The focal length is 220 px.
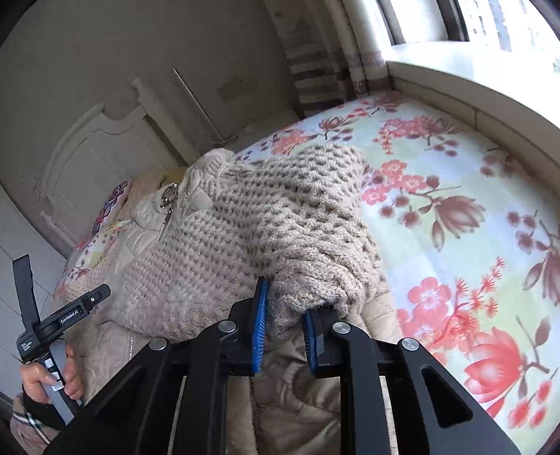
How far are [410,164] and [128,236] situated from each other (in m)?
0.459

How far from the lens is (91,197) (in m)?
1.096

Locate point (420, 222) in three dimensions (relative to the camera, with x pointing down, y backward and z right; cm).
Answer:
(-0.5, -16.0, 11.6)

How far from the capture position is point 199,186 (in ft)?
1.056

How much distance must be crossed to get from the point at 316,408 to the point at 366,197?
7.16 inches

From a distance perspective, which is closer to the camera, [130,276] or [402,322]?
[402,322]

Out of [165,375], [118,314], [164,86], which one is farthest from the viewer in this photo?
[164,86]

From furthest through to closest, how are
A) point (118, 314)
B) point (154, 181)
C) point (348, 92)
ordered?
1. point (154, 181)
2. point (348, 92)
3. point (118, 314)

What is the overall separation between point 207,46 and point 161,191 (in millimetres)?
835

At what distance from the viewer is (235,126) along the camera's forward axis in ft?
3.376

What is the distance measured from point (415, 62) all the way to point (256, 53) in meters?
0.835

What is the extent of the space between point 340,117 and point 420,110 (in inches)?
5.45

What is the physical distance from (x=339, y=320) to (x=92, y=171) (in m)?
1.535

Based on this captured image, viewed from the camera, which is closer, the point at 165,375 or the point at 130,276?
the point at 165,375

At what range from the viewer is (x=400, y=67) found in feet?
0.949

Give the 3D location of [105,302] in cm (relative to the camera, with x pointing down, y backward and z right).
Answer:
(10.9, -24.2, -25.5)

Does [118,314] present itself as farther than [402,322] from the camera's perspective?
Yes

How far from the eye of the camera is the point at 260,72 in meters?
0.867

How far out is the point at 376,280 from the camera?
0.118 metres

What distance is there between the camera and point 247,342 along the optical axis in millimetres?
72

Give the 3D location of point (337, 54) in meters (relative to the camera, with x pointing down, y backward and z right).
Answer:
(-0.464, -0.457, 0.154)

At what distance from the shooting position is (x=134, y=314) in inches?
8.06

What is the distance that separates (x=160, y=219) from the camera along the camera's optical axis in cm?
35.9
